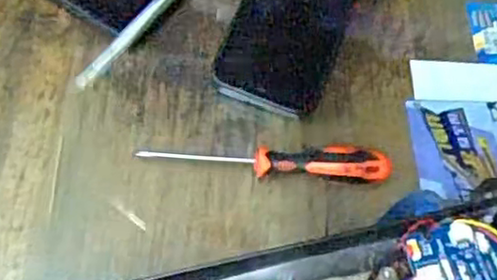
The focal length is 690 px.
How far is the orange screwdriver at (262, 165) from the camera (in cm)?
42.6
